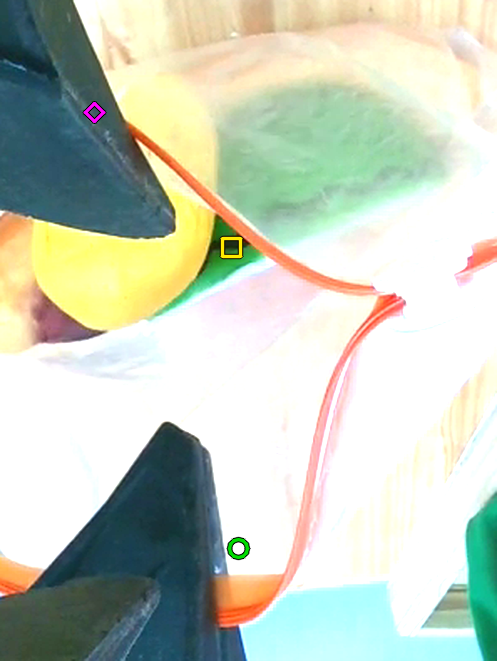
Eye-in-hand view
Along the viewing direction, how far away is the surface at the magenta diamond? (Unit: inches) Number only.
4.0
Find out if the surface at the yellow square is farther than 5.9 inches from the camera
Yes.
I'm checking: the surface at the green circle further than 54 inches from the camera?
No.
